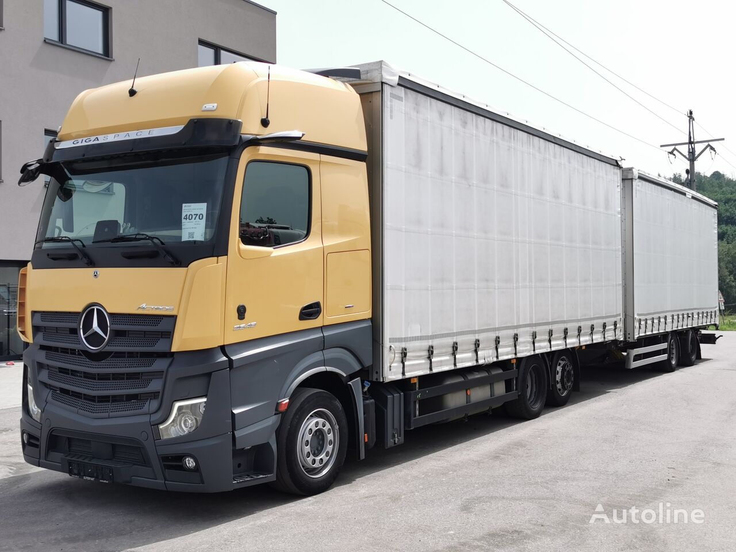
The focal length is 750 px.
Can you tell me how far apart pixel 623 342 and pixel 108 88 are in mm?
9933

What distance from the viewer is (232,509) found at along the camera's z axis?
239 inches

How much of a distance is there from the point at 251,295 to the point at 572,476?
11.7ft

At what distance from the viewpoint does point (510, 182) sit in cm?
948

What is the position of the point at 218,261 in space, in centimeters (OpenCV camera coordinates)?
(-109, -11, 546)

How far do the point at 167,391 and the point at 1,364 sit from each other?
45.8 ft

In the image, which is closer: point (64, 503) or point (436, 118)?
point (64, 503)

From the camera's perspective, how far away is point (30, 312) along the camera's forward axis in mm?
6324

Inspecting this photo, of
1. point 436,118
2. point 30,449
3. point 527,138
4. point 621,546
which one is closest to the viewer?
point 621,546

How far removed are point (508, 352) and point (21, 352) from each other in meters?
13.3

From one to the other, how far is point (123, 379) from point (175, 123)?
201cm

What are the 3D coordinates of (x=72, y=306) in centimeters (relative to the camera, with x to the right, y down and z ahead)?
(-232, 24, 588)

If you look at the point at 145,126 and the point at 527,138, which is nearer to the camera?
the point at 145,126

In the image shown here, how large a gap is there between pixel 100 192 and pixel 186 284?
4.42 ft

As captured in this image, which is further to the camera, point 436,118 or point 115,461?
point 436,118

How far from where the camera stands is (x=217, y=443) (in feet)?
17.9

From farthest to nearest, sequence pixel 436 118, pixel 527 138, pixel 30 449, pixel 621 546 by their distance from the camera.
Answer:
pixel 527 138 > pixel 436 118 > pixel 30 449 > pixel 621 546

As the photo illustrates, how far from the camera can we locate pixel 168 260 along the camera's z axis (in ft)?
17.9

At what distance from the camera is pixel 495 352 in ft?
29.3

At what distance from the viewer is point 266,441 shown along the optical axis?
579 cm

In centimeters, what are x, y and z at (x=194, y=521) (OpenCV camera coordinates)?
(-134, 189, 577)

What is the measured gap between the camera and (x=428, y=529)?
5.44 m

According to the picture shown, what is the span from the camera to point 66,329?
5.94 meters
